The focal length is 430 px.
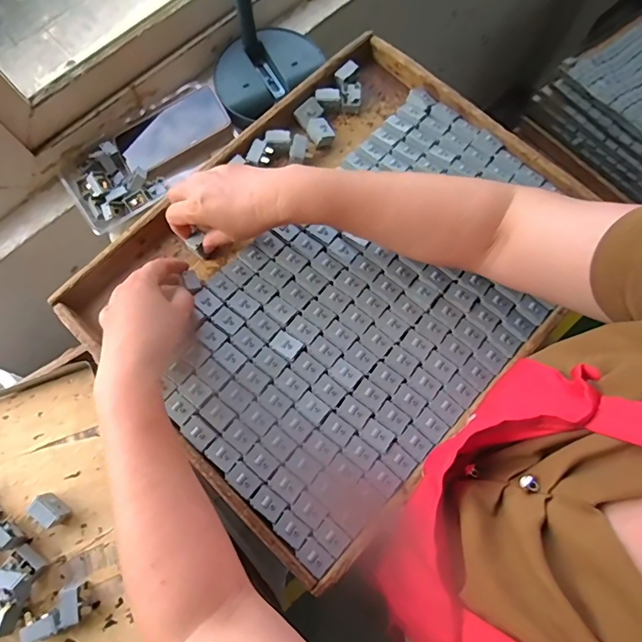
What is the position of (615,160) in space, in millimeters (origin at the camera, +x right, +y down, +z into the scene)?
(743, -405, 1086)

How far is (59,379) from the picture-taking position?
44.9 centimetres

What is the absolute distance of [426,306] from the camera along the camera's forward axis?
1.465 ft

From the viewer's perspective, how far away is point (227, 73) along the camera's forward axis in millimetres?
616

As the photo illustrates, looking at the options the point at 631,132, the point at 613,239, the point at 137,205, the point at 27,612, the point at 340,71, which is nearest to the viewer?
the point at 613,239

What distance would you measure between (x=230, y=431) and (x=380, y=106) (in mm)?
429

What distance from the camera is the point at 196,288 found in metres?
0.45

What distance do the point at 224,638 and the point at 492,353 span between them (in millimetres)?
332

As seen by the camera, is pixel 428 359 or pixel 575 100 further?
pixel 575 100

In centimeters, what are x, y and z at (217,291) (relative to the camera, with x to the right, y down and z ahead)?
(-10.9, -3.2, 45.5)

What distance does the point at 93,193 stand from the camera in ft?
1.92

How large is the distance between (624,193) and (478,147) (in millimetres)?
867

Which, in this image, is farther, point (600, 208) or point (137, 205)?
point (137, 205)

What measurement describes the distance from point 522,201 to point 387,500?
289mm

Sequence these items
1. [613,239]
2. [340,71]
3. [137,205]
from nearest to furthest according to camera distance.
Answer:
1. [613,239]
2. [340,71]
3. [137,205]

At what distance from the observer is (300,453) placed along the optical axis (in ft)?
1.36

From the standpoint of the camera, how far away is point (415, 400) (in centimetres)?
42.8

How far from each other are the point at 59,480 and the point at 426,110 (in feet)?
1.87

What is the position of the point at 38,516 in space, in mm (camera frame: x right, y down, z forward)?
(-261, 181, 397)

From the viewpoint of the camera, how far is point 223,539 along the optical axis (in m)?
0.33

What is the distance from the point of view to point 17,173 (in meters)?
0.57

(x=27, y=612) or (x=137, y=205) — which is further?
(x=137, y=205)

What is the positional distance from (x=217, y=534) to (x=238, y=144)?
1.326 feet
